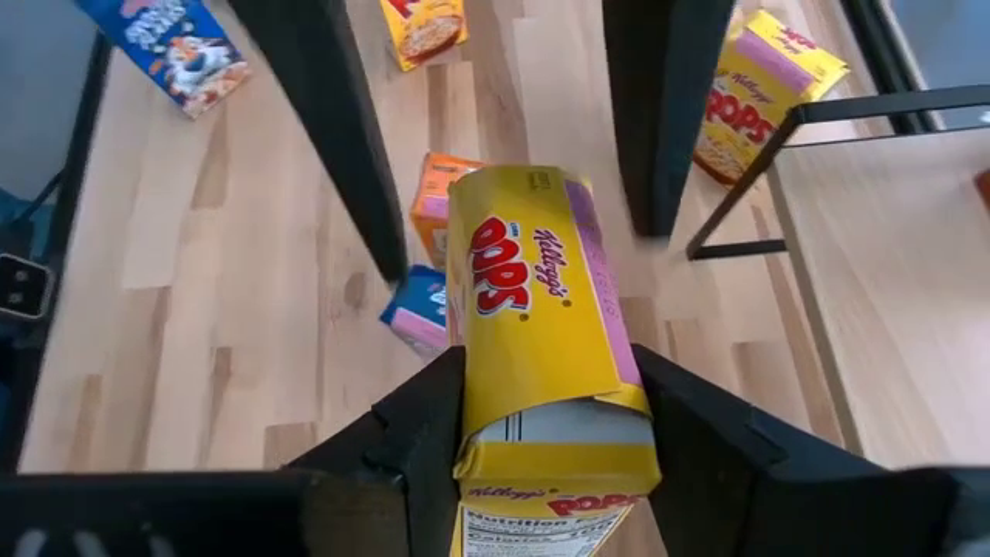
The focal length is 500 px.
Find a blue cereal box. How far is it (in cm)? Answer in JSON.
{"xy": [166, 31], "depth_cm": 40.8}
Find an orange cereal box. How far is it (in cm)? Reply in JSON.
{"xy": [427, 25], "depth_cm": 44.9}
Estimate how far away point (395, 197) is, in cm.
9.9
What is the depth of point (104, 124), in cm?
47.3
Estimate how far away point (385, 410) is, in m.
0.07
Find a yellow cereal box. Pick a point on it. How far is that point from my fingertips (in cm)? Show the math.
Where the fingertips would meet: pixel (553, 365), depth ≈ 10.9 cm
Yellow cereal box: pixel (554, 471), depth ≈ 8.3 cm
Ahead = object depth - fingertip depth = 8.3 - 10.9 = -2.6 cm
Right of the fingertips ≈ -0.2 cm
Down from the fingertips ≈ 1.3 cm
Straight-line distance = sqrt(ahead^2 + right^2 + down^2) = sqrt((-2.6)^2 + (-0.2)^2 + 1.3^2) = 2.9 cm
